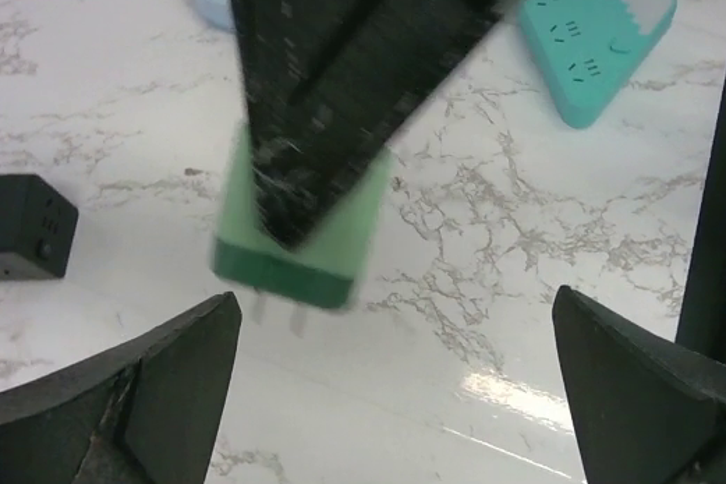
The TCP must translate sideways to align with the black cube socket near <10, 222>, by 9.9 inches to the left.
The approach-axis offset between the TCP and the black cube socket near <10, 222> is 5.9 inches.
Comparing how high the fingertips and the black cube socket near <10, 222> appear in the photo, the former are lower.
